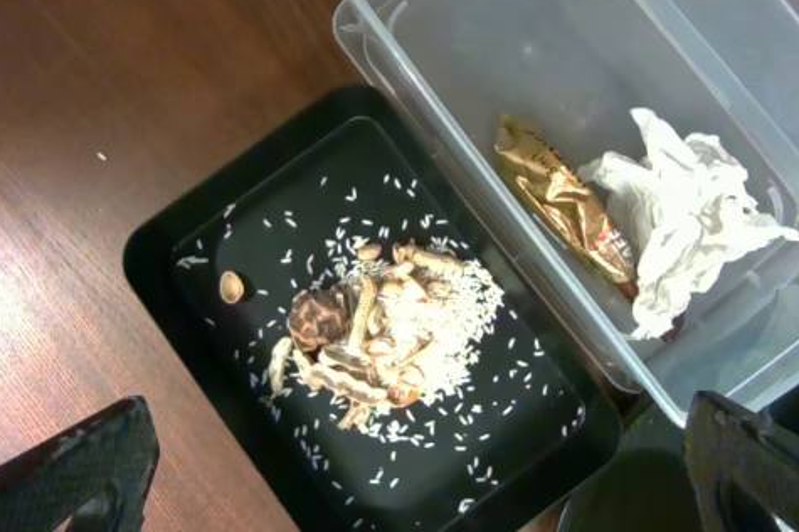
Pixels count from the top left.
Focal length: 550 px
What's your best estimate of how long the foil wrapper is (inches)?
Answer:
4.5
Could a parallel gripper set to 2 in close around the foil wrapper?
Answer:
Yes.
Compare the white tissue with the shallow black tray at 343,145: which one is closer to the camera?
Answer:
white tissue
Depth of the foil wrapper from the viewer (inches)?
Answer:
13.1
